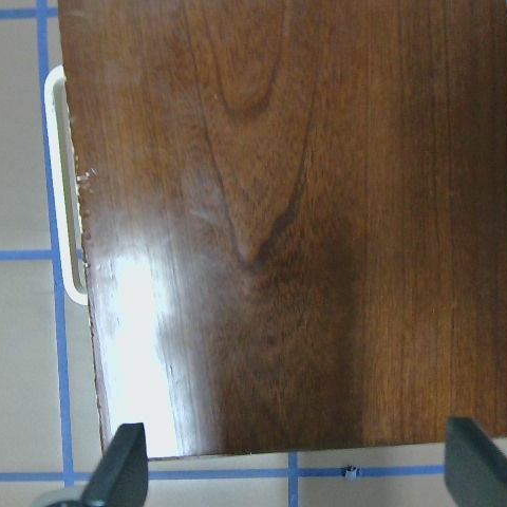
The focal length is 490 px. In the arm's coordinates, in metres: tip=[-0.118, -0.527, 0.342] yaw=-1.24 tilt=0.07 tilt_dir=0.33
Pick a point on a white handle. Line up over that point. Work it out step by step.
White handle: pixel (63, 185)
Where the gripper would land: (276, 340)
Offset right in the image ≈ -0.146 m
Offset up in the image ≈ 0.103 m
Image right, in the arm's axes = (cos(yaw), sin(yaw)) = (cos(-1.24), sin(-1.24)) = (0.325, -0.946)
Image up, in the arm's axes = (-sin(yaw), cos(yaw)) = (0.946, 0.325)
Move = offset right · image right + offset up · image up = -0.146 · (0.325, -0.946) + 0.103 · (0.946, 0.325) = (0.050, 0.172) m
New position = tip + move = (-0.118, -0.527) + (0.050, 0.172) = (-0.068, -0.355) m
Distance to move = √(0.050² + 0.172²) = 0.179 m
Lined up already (within 0.02 m)? 0.179 ≥ 0.02, so no
